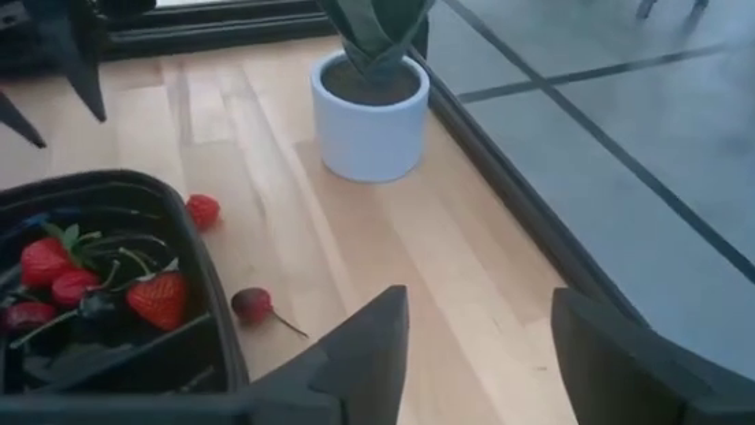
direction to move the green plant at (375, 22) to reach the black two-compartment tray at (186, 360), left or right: left
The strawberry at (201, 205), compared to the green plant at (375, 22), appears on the left side in the image.
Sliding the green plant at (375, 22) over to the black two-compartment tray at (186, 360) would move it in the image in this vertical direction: down.
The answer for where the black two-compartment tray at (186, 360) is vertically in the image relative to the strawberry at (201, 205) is down.
